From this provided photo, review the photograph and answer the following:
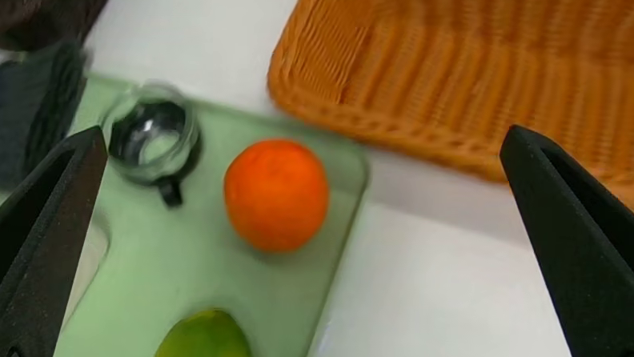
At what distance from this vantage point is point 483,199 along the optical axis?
0.41 meters

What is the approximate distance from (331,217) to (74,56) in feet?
0.89

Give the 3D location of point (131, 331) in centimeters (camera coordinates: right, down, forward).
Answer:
(-13.3, 11.0, 36.2)

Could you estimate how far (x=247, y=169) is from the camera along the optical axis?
0.34m

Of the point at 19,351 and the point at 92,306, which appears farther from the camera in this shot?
the point at 92,306

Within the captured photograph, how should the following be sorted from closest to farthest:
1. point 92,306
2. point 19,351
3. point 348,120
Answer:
point 19,351, point 348,120, point 92,306

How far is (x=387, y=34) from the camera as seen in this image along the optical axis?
18.27 inches

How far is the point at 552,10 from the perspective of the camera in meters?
0.42

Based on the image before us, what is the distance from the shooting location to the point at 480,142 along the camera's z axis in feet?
1.05

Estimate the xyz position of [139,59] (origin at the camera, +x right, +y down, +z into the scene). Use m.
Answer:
(-0.172, -0.116, 0.488)

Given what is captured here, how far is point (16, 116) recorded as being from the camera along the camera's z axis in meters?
0.40

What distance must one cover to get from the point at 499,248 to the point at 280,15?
292 millimetres

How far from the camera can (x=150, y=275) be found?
382 millimetres

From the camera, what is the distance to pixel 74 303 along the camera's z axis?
14.64 inches

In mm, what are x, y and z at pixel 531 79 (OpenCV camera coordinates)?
(170, -79, 436)

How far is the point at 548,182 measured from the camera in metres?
0.11

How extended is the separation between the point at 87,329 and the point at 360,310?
0.20 m

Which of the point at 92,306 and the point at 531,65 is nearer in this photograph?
the point at 92,306

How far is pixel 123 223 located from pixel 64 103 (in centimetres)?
12.6

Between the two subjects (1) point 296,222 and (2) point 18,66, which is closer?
(1) point 296,222

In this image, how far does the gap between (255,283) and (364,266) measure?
0.260ft

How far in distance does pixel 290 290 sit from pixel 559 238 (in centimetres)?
28.2

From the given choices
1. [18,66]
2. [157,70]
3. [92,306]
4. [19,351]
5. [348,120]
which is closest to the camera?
[19,351]
